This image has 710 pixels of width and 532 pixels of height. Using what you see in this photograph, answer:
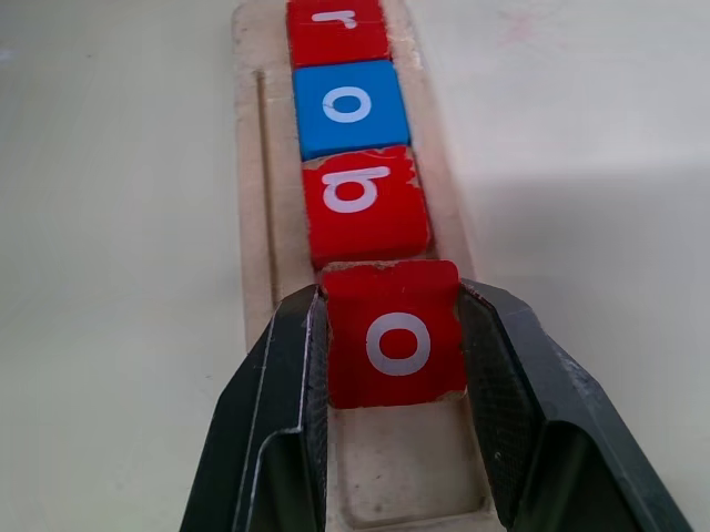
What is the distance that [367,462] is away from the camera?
0.097m

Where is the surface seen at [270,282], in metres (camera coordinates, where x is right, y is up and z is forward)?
(-0.021, -0.004, 0.113)

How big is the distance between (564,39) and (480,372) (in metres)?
0.123

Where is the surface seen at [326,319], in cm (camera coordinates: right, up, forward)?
(-0.5, -1.2, 9.4)

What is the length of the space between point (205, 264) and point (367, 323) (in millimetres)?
50

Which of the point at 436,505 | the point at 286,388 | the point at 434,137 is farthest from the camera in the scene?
the point at 434,137

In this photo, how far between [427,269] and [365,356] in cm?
2.3

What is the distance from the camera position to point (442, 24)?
5.89 inches

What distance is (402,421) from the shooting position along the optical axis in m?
0.100

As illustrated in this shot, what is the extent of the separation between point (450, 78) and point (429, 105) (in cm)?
1.7

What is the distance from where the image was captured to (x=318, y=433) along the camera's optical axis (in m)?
0.071

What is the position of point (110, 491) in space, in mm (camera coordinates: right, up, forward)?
(-55, -52, 99)

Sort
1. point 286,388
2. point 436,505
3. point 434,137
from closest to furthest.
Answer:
point 286,388, point 436,505, point 434,137

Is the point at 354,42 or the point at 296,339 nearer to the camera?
the point at 296,339

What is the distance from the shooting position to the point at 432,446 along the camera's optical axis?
0.098 m

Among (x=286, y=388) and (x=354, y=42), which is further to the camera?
(x=354, y=42)

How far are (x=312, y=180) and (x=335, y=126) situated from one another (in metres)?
0.019

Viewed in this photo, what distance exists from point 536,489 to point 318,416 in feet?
0.113

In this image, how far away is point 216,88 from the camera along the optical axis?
0.140m

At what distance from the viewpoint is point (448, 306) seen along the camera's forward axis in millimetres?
95

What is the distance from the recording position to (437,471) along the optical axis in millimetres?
96

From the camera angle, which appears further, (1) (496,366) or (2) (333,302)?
(2) (333,302)

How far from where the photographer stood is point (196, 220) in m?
0.123
